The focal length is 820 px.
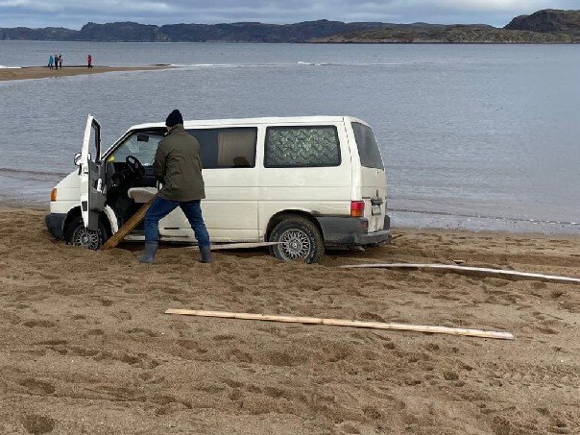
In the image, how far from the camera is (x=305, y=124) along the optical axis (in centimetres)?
1011

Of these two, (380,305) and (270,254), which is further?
(270,254)

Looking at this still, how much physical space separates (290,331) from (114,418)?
2.20 metres

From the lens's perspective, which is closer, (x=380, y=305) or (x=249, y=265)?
(x=380, y=305)

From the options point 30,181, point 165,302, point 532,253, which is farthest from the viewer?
point 30,181

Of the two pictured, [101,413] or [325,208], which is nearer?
[101,413]

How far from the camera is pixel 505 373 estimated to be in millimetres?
6400

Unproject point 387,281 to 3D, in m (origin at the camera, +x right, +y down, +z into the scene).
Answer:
(1.10, 0.72, 9.29)

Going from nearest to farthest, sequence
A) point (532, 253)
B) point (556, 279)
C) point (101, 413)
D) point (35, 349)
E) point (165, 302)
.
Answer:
point (101, 413) → point (35, 349) → point (165, 302) → point (556, 279) → point (532, 253)

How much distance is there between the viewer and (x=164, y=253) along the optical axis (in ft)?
34.3

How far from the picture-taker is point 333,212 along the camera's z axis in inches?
396

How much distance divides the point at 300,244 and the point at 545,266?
3265 mm

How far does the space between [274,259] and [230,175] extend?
1.23 m

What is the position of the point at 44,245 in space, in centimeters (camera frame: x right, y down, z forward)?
(-319, 36, 1062)

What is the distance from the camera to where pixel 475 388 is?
605 cm

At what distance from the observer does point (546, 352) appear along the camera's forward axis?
22.7 ft

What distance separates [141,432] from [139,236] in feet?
18.6

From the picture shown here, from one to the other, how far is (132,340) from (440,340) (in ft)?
8.61

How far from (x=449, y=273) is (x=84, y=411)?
567 cm

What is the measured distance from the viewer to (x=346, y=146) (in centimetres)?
996

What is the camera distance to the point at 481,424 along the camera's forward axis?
5403 mm

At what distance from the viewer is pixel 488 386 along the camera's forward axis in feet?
20.0

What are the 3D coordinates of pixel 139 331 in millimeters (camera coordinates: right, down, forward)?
(-1302, 989, 7112)
